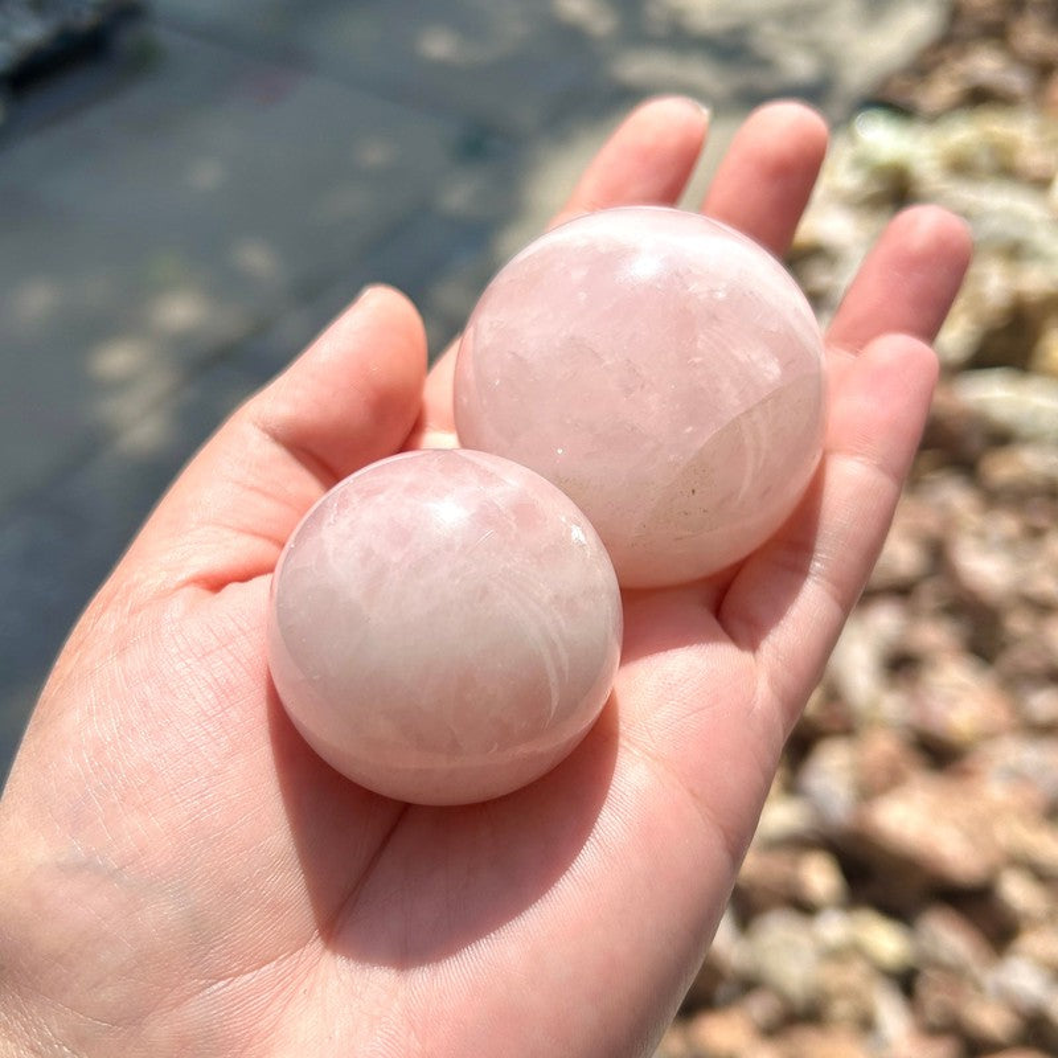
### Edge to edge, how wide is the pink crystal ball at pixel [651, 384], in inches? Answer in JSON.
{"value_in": 2}

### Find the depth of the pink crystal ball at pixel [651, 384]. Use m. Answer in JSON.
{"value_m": 0.28}

